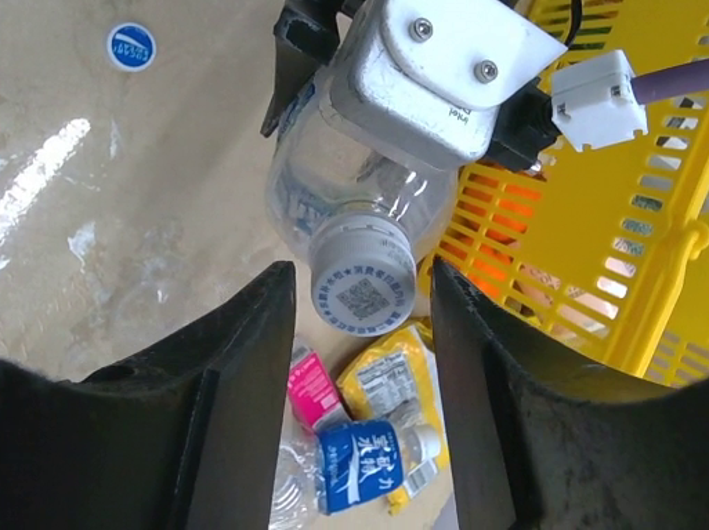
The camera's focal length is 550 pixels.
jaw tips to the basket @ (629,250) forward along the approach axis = 0.137 m
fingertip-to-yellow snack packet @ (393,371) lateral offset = right: 0.027 m
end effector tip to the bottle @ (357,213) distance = 0.019 m
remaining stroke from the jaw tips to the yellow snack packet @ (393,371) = 0.128 m
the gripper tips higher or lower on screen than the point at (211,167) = lower
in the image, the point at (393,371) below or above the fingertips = below
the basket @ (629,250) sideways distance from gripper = right: 0.186 m
